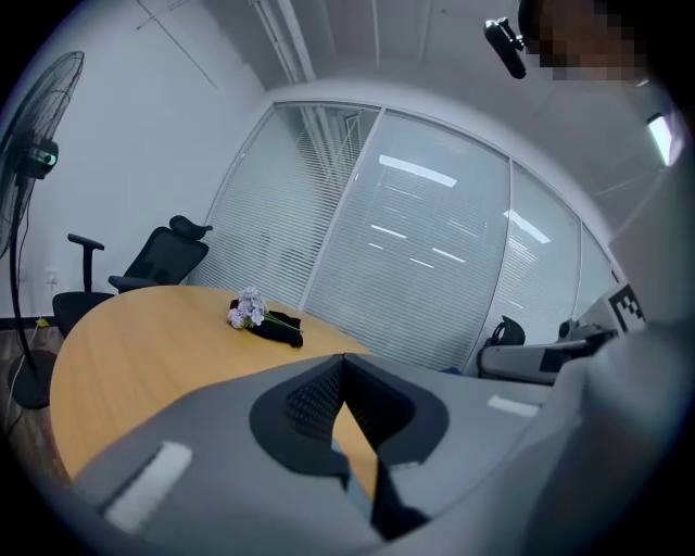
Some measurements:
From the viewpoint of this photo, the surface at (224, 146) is 1.04 m away.
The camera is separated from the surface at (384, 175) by 0.96 m.
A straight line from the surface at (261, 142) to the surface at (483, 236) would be 1.90 m long.
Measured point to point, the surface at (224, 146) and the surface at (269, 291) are 1.38 m apart.
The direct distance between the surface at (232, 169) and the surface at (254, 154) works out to 0.23 m.
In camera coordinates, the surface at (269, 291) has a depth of 1.01 m.
